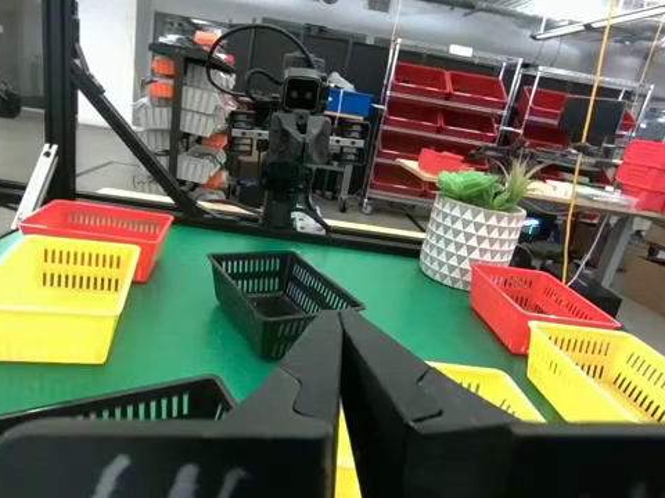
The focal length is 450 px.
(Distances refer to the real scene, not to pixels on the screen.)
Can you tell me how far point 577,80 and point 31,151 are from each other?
4030mm

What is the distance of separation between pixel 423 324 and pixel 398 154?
295.8 centimetres

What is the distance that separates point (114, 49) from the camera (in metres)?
3.682

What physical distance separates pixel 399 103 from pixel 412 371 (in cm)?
330.6

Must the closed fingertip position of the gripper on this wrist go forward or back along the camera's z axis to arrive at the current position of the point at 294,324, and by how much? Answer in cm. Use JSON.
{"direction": "forward", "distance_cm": 28.0}

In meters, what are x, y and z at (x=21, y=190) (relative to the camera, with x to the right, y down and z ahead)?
(-0.509, -0.097, 0.689)

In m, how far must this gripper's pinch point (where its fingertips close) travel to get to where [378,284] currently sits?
0.519

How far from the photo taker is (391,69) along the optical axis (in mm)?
2974

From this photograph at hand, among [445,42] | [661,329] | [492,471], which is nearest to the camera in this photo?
[492,471]

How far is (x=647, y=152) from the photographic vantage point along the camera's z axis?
2.368 meters

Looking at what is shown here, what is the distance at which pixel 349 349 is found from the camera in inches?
3.40

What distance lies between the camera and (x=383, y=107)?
3.086 meters

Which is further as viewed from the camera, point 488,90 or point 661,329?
point 488,90

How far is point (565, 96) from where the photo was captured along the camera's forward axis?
3151mm

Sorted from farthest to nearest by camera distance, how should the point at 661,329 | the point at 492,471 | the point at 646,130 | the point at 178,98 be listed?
the point at 646,130
the point at 661,329
the point at 178,98
the point at 492,471

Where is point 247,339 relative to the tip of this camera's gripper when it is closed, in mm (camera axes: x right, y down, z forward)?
(-81, 66, 308)

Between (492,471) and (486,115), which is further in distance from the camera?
(486,115)

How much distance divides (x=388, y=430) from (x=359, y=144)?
557mm

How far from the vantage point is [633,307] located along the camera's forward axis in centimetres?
304.1

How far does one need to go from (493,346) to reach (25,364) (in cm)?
45.7

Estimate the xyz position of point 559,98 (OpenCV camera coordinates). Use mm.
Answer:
(1511, -1009, 3158)

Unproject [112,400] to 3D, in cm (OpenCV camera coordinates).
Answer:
(-12.4, 8.6, 24.3)

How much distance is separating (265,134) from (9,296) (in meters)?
0.341

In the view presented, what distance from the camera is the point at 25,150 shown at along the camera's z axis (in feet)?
10.928

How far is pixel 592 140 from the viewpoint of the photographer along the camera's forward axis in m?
2.983

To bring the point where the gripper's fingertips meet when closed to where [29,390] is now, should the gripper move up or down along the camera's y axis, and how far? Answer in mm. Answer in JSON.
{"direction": "down", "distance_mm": 84}

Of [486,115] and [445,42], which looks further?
[445,42]
